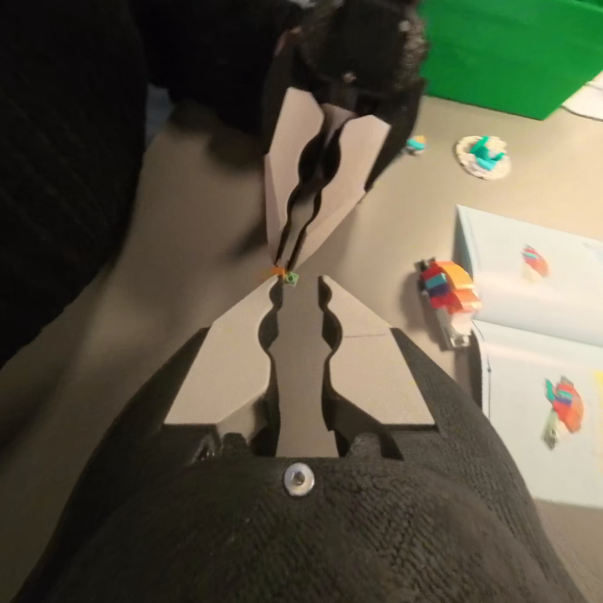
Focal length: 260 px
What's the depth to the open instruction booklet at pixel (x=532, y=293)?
23cm, roughly.

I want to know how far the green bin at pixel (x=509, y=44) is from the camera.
It's about 27cm away.

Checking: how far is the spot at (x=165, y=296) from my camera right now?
Maybe 19cm.

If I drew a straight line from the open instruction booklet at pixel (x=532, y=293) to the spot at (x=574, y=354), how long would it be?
Around 6cm.

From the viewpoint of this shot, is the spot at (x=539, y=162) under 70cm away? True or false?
True.

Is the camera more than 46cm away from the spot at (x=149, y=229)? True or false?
False.

